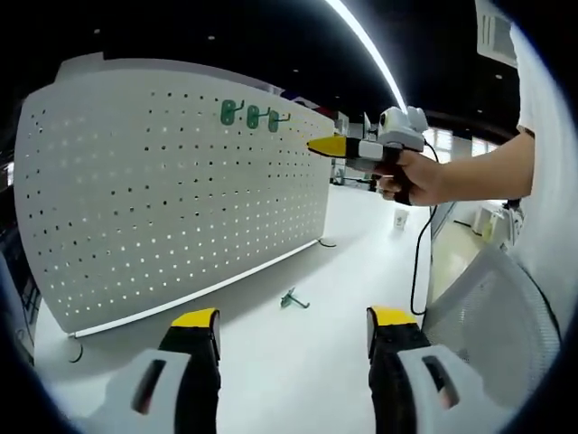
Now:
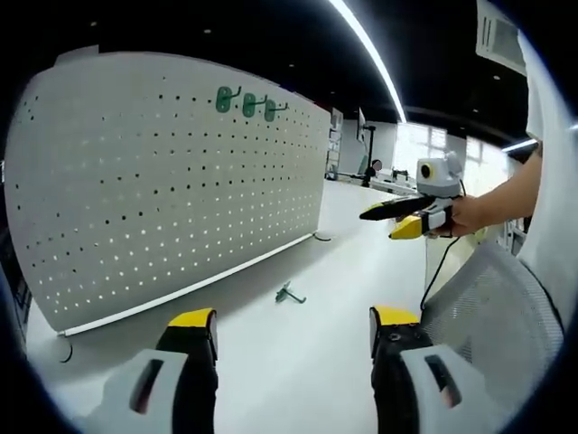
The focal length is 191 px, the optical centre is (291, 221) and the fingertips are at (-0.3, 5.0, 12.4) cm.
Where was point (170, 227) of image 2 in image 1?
[179, 236]
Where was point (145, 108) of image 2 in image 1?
[151, 122]
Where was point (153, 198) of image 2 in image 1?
[163, 208]
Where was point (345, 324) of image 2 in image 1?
[348, 329]
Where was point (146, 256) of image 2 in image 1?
[157, 263]
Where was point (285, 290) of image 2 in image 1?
[290, 296]
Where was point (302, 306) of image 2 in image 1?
[305, 311]
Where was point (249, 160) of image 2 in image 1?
[254, 170]
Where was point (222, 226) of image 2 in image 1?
[229, 234]
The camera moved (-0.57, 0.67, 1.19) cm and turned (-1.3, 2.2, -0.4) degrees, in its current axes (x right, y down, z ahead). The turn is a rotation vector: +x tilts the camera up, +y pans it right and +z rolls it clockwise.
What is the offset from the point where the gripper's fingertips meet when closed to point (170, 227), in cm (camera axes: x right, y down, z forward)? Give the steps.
Match in image 1: (179, 236)
Lens distortion: too large to triangulate
Estimated depth ≈ 23.7 cm
Right of the camera ≈ -17.6 cm
Down from the camera ≈ 0.9 cm
From the fingertips = (right, down, depth) - fingertips = (-17.6, 0.9, 23.7) - (-0.3, 5.0, 12.4) = (-17.3, -4.1, 11.3) cm
Between the fingers? no
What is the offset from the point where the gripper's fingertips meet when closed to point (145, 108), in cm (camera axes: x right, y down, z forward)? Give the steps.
Match in image 1: (151, 122)
Lens distortion: too large to triangulate
Estimated depth ≈ 15.4 cm
Right of the camera ≈ -18.3 cm
Down from the camera ≈ -14.2 cm
From the fingertips = (right, down, depth) - fingertips = (-18.3, -14.2, 15.4) - (-0.3, 5.0, 12.4) = (-18.0, -19.2, 3.0) cm
Between the fingers? no
